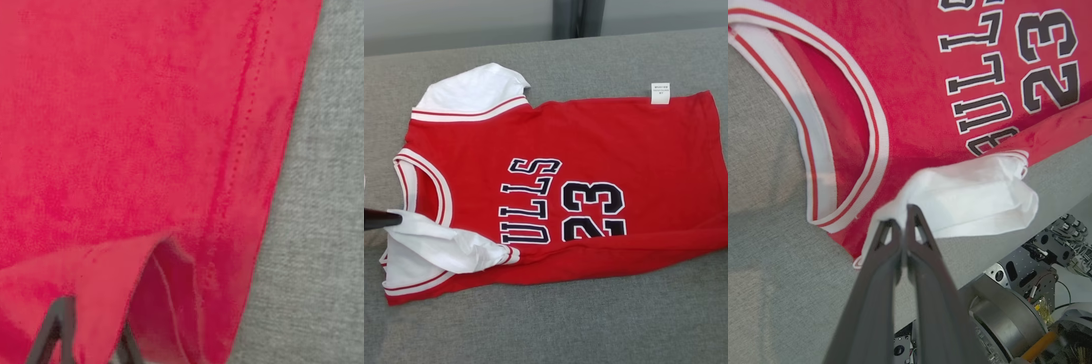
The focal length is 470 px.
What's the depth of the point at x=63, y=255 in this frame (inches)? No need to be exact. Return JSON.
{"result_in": 6}

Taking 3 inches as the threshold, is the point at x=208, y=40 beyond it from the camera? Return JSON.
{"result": true}

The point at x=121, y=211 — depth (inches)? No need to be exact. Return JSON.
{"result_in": 6}

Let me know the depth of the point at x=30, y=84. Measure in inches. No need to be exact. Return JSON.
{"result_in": 6}

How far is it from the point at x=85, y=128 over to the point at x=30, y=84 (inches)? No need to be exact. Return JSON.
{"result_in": 1}

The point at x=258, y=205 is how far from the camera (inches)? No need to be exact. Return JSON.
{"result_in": 6}

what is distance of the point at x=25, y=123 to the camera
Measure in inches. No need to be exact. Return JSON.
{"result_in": 6}

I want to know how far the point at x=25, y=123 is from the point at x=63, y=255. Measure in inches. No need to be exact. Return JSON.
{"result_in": 2}

